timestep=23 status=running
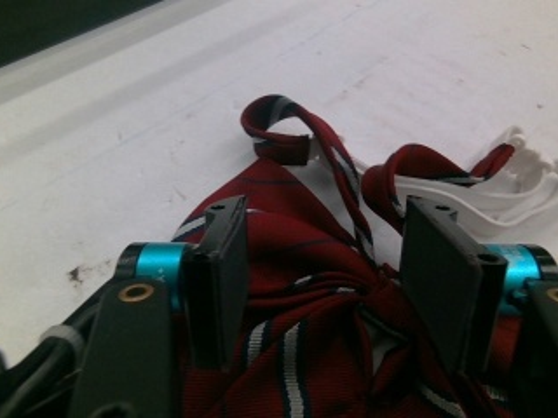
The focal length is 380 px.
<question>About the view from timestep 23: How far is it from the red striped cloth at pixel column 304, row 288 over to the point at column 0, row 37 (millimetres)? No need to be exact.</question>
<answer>around 172 millimetres</answer>
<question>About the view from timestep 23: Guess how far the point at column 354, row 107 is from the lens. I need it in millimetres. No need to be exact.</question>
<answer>around 163 millimetres</answer>
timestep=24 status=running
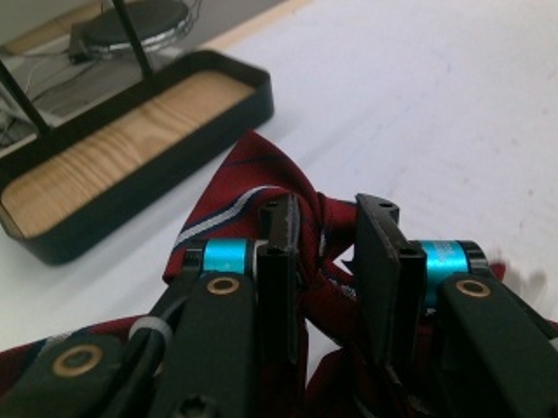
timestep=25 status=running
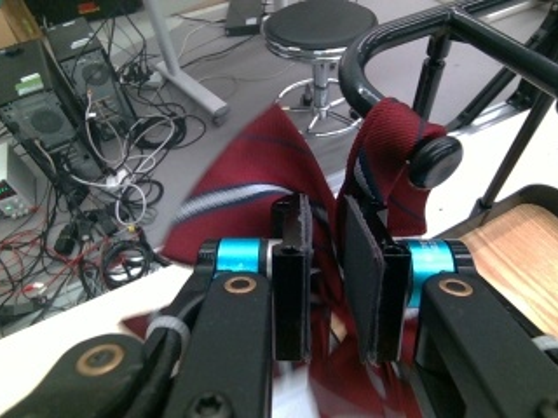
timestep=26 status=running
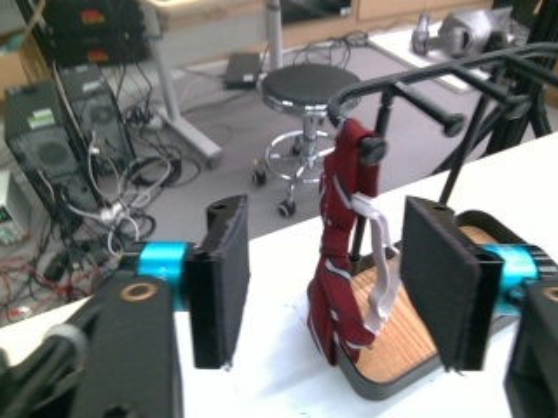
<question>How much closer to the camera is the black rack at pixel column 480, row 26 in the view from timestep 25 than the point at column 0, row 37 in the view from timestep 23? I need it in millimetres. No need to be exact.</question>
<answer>53 millimetres</answer>
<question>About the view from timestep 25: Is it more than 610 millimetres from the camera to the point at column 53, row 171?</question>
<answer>yes</answer>
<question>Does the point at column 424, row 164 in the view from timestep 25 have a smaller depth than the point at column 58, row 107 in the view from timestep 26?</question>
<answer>yes</answer>
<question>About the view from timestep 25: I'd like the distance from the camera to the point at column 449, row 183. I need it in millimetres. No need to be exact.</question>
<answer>around 334 millimetres</answer>
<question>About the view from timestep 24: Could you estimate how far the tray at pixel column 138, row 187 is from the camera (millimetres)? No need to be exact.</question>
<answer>around 241 millimetres</answer>
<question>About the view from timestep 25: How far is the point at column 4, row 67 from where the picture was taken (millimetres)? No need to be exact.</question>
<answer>around 1188 millimetres</answer>
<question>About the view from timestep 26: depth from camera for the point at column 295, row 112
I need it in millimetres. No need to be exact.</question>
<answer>around 1091 millimetres</answer>
